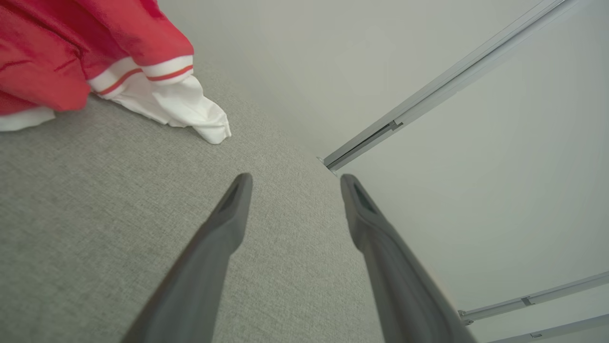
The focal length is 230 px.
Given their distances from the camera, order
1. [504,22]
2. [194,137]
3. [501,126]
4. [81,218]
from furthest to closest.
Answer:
[501,126] → [504,22] → [194,137] → [81,218]

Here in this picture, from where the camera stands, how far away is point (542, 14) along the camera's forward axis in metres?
0.50

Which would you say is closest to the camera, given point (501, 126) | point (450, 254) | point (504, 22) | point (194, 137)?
point (194, 137)

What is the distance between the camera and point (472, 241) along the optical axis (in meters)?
0.88

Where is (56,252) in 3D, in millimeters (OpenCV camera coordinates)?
(-141, 50, 125)

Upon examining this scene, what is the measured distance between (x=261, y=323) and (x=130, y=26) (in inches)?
9.51

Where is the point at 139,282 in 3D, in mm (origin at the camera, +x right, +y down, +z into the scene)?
(-105, 75, 145)

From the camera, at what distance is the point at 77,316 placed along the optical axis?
0.389 feet

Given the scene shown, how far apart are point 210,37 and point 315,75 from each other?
1.006 ft

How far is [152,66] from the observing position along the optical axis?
0.17 meters

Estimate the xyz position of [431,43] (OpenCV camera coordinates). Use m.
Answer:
(0.318, -0.302, 0.566)

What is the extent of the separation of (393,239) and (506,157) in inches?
33.66

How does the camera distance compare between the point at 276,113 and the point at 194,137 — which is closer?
the point at 194,137

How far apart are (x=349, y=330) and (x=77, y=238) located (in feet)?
0.85

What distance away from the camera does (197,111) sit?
23.0cm

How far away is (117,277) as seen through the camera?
13.9 cm

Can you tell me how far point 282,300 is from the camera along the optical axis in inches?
8.32

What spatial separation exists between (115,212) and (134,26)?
5.12 inches

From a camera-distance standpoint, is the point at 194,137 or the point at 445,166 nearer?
the point at 194,137

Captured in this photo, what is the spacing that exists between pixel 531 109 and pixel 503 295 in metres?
0.89

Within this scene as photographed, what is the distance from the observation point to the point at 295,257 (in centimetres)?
25.0

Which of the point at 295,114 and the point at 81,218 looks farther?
the point at 295,114

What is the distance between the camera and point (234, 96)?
35.8 centimetres
